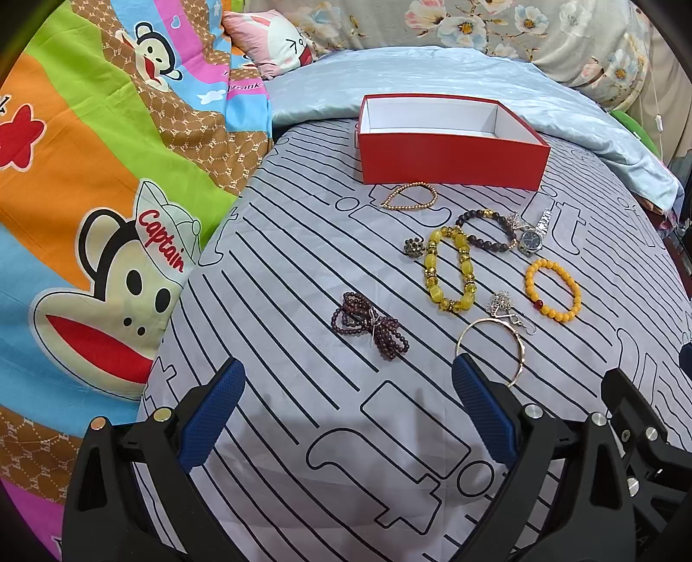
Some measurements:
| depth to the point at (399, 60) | 0.696m. |
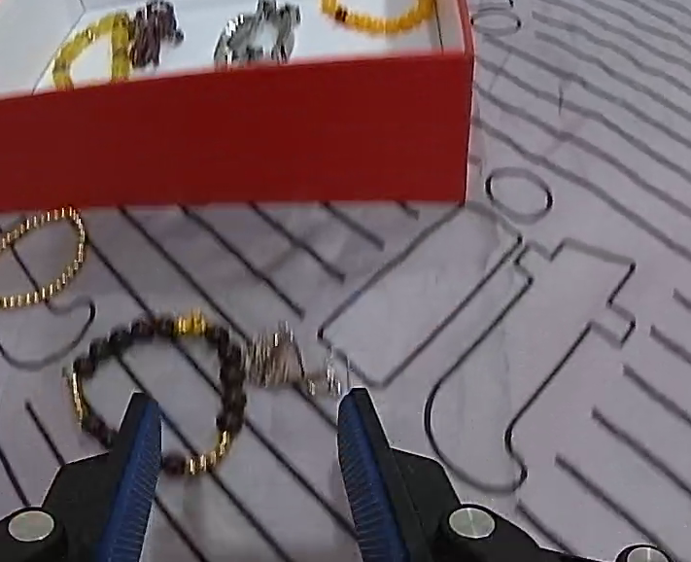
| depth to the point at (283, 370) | 0.188m. |
